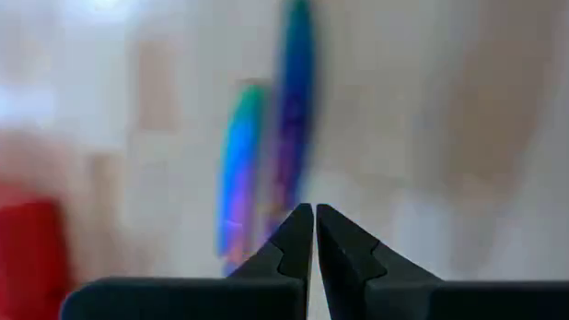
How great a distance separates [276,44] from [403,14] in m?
0.066

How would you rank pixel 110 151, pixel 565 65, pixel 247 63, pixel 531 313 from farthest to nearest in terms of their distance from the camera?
1. pixel 110 151
2. pixel 247 63
3. pixel 565 65
4. pixel 531 313

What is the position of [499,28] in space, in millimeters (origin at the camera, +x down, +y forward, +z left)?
(-56, 125, -91)

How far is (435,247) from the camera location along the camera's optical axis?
15.1 cm

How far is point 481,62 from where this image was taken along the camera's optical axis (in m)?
0.129

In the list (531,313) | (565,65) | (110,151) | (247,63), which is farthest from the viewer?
(110,151)

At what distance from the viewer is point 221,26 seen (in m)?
0.178

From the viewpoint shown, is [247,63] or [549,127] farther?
[247,63]

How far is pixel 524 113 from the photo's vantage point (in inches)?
4.98

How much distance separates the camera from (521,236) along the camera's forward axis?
0.135 metres

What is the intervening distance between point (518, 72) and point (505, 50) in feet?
0.036

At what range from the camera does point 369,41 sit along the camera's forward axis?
147mm

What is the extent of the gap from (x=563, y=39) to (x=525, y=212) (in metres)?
0.074

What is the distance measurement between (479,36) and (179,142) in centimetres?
18.0

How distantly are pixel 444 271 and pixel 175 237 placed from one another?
18.1cm

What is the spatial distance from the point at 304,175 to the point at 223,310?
0.461 feet

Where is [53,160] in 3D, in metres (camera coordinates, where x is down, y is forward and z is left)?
(0.000, 0.269, 0.208)

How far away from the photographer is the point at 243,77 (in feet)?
0.585

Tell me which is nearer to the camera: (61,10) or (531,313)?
(531,313)

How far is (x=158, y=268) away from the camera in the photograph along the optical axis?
0.240m

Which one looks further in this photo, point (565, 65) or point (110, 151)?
point (110, 151)

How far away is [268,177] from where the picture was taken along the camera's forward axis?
0.183m

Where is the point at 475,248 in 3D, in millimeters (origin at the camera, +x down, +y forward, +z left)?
(44, 143, -94)
